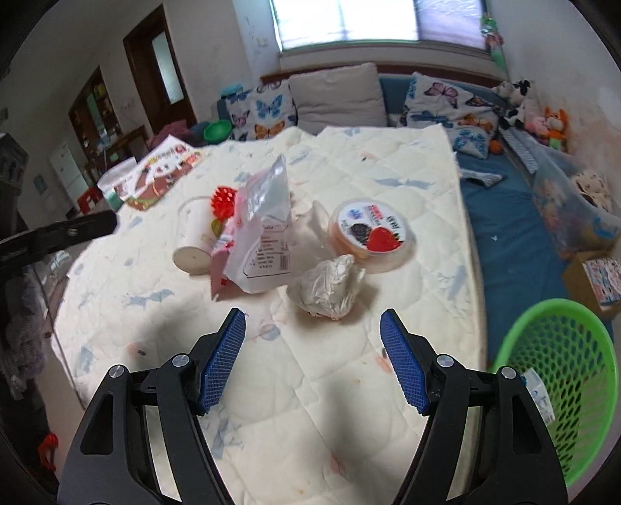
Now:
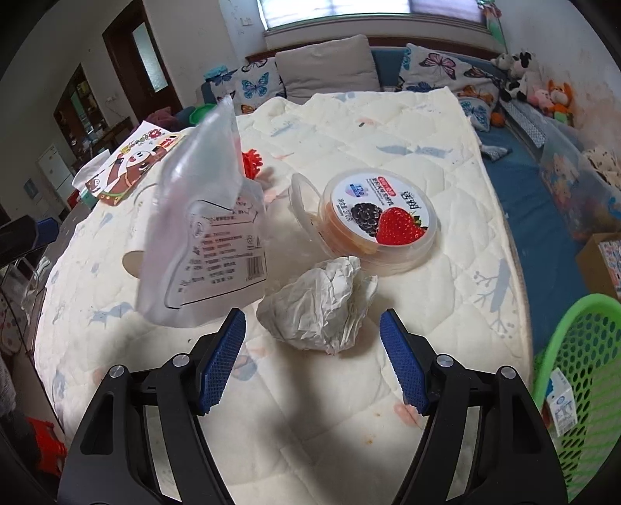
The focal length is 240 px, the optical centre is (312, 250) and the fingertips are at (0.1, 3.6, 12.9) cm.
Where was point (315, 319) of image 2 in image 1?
[325, 290]
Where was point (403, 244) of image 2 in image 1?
[385, 251]
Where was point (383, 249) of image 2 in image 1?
[371, 254]
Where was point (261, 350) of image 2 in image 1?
[283, 320]
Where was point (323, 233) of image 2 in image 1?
[331, 242]
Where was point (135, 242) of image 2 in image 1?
[186, 240]
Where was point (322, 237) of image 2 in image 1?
[330, 245]
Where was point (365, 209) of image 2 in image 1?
[360, 228]
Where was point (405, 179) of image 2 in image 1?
[391, 206]
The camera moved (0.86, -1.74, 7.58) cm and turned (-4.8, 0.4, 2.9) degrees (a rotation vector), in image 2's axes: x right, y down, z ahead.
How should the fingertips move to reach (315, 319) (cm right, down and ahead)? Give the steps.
Same point in image 1: (325, 290)
Lens distortion: small
With the camera's turn undone = (325, 290) rotated by (4.8, -0.4, -2.9) degrees = (325, 269)
Shift in y = 269 − 319 = -50 px
Pixels from centre = 269 − 250 = 19 px
Depth = (focal length × move down − pixels from centre × move ahead) / shift = (240 × (-1.74) − 19 × 7.58) / (-50) = (-417.6 − 144.02) / (-50) = -561.62 / (-50) = 11.2 cm
Right of the camera = (x − centre x) × depth / focal length = (315 − 312) × 11.2 / 240 = 0.1 cm
Down from the camera = (y − centre y) × depth / focal length = (319 − 250) × 11.2 / 240 = 3.2 cm
From the fingertips = (right, down, depth) − fingertips = (0.1, 3.2, 11.2) − (0.1, 3.6, 12.9) = (0.0, -0.4, -1.7) cm
Would closing now pinch that exact spot? yes
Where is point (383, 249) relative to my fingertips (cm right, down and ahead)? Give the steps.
Same point in image 1: (371, 254)
Lens distortion: small
With the camera's turn undone = (371, 254) rotated by (4.8, -0.4, -2.9) degrees = (369, 231)
Shift in y = 231 − 249 = -18 px
Pixels from centre = 231 − 250 = -19 px
Depth = (focal length × move down − pixels from centre × move ahead) / shift = (240 × (-1.74) − (-19) × 7.58) / (-18) = (-417.6 − (-144.02)) / (-18) = -273.58 / (-18) = 15.2 cm
Right of the camera ≈ 4.7 cm
Down from the camera ≈ -0.1 cm
From the fingertips = (right, down, depth) − fingertips = (4.7, -0.1, 15.2) − (0.1, 3.6, 12.9) = (4.6, -3.7, 2.3) cm
Would closing now pinch that exact spot? no
